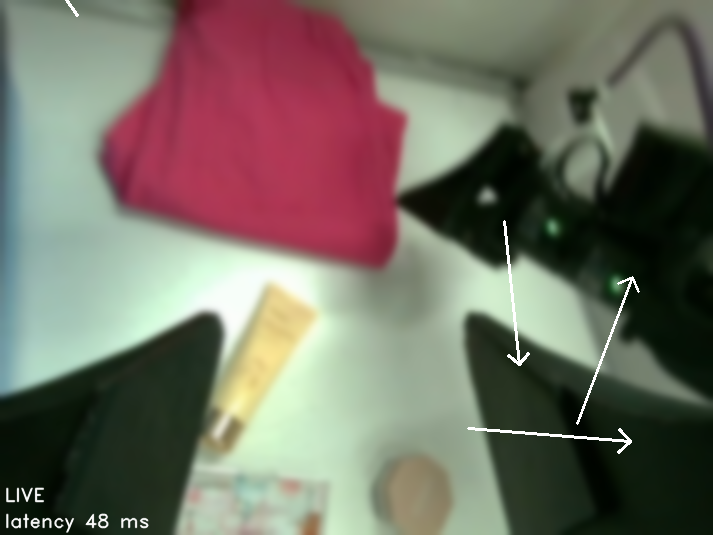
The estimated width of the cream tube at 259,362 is 3.9cm.
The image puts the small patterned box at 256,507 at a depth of 32.2cm.
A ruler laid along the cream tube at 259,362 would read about 14.2cm.
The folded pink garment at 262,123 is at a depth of 41.6cm.
